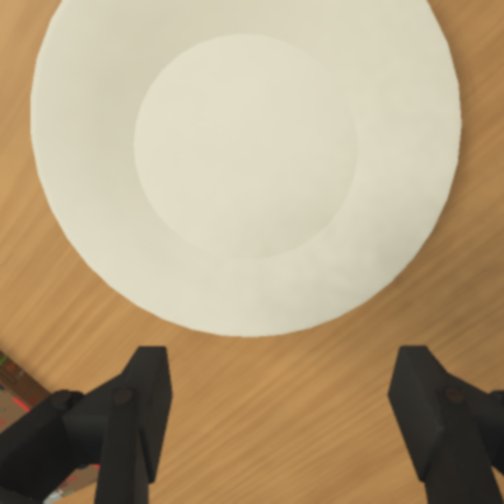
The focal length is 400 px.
Input: find the forward offset of the plate at (245, 151) from the fingertips along the gripper's axis
Reply in plain English.
Output: The plate at (245, 151): 11.8 centimeters.
Input: What move do the gripper fingers need, in their own frame, to reach the surface at (298, 174)? Reply in plain English.
Output: Shift 1.6 centimeters right, 2.4 centimeters up and 11.6 centimeters forward.
Input: does the tool need to go right to center on the plate at (245, 151)
Output: Nope.
